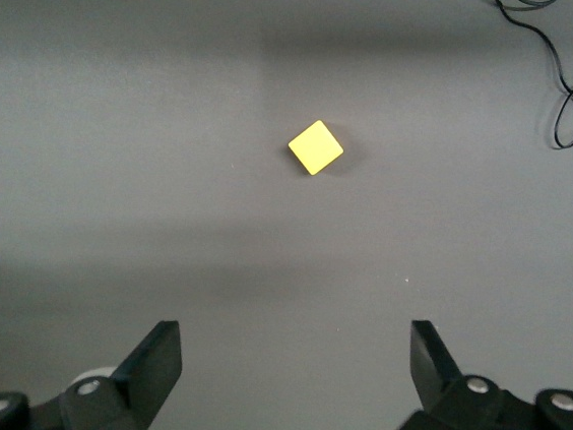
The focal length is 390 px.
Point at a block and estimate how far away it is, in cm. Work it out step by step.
Position in the image: (316, 146)
Edges: (298, 161), (332, 135)
Size in the image = √((332 − 298)² + (161 − 135)²) = 43 px
Actual size ≈ 5.4 cm
Depth = focal length × actual size ÷ size in the image = 390 × 5.4 ÷ 43 = 49.0 cm
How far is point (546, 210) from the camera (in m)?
0.54
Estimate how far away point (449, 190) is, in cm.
54.3
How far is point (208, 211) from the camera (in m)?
0.56
